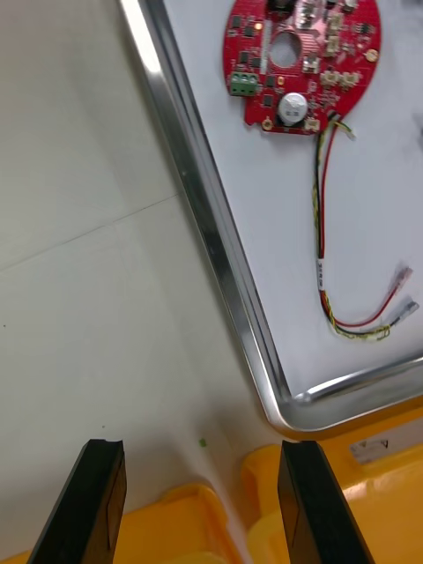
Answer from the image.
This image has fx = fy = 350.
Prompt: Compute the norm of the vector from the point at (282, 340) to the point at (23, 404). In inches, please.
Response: 8.1 in

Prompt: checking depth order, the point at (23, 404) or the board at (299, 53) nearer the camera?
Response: The board at (299, 53)

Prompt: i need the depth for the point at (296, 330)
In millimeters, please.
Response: 261 mm

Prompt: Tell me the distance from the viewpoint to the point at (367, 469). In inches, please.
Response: 9.3 in

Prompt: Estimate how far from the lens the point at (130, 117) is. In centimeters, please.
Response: 21.7 cm

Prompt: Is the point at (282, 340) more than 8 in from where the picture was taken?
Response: Yes

